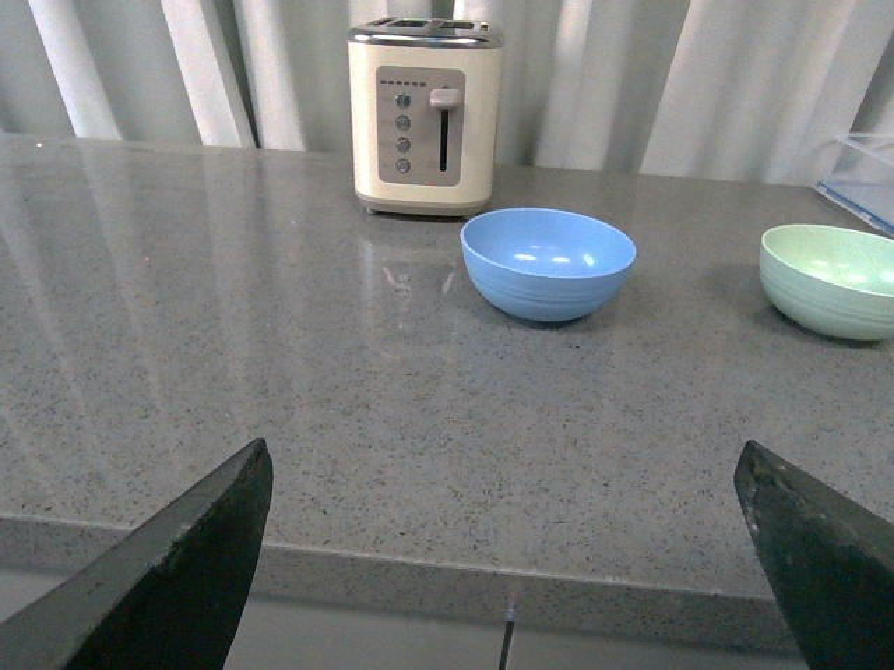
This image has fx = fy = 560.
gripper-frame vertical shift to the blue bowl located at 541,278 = 80 millimetres down
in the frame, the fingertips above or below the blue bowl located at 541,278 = below
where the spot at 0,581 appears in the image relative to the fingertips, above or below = below
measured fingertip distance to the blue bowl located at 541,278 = 286 millimetres
